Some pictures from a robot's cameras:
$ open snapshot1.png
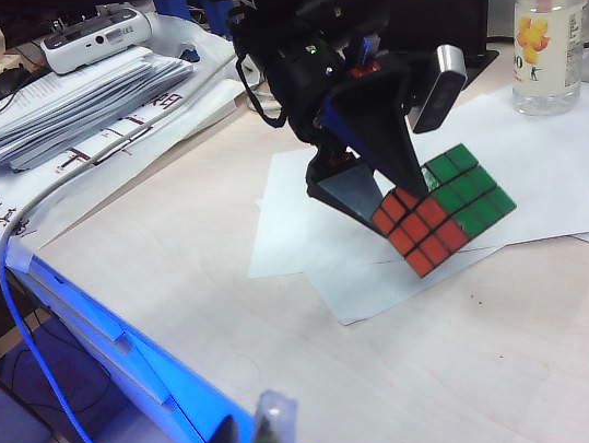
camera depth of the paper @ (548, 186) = 45 cm.
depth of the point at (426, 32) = 71 cm.
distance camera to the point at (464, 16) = 66 cm.
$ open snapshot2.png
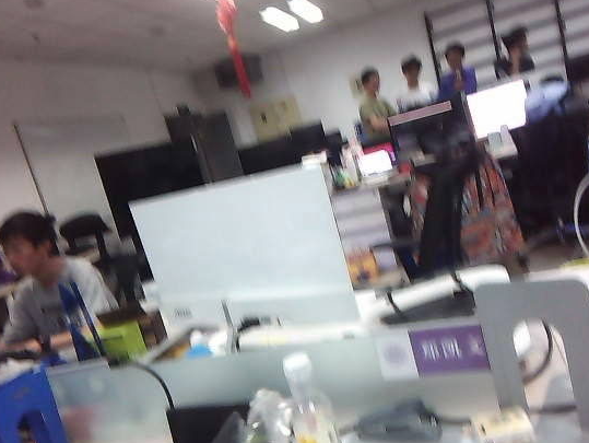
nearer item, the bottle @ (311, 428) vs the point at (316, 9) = The bottle @ (311, 428).
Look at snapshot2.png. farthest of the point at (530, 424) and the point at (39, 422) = The point at (39, 422).
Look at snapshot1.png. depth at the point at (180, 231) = 54 cm.
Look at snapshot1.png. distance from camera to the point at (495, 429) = 30 cm.
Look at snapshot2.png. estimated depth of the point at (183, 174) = 568 cm.
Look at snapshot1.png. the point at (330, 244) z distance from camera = 46 cm.
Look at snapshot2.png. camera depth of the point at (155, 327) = 135 cm.
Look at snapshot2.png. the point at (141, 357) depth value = 130 cm.
